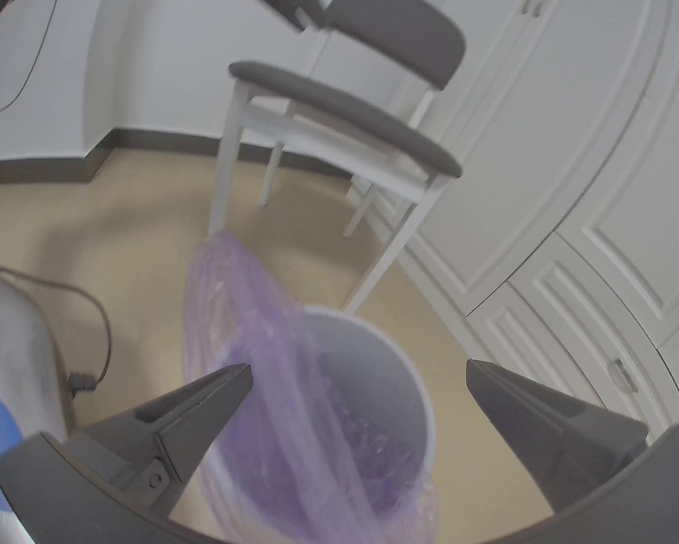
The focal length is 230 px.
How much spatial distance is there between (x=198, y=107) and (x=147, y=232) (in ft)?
1.89

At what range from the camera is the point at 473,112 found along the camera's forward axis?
0.54 meters

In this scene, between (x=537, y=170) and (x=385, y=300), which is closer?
(x=537, y=170)

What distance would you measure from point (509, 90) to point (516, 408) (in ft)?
2.61

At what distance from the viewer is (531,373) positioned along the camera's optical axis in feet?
1.60

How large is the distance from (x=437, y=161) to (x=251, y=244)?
0.53m

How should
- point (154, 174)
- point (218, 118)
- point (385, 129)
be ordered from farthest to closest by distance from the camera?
point (218, 118)
point (154, 174)
point (385, 129)

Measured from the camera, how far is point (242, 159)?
3.149 ft

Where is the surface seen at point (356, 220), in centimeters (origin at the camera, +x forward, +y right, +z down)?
(80.4, 6.0, -18.3)

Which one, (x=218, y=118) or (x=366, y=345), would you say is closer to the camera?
(x=366, y=345)

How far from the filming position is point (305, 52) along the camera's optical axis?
695 millimetres

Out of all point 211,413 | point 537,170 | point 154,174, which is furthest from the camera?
point 154,174

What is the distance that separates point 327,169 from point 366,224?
1.473 ft

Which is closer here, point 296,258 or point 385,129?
point 385,129

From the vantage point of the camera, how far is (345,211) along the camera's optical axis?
1003 millimetres

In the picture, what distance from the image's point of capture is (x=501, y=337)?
0.56 metres

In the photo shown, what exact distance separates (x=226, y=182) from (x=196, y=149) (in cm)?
71.8

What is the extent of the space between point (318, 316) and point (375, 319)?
1.280ft

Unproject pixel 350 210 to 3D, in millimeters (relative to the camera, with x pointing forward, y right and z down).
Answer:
(1029, 50, -280)

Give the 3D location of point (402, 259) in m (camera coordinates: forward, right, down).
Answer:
(0.866, 0.242, -0.047)

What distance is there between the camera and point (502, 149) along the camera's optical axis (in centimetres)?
49.9

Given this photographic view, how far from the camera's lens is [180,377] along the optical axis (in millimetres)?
339

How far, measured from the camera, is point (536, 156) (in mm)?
428
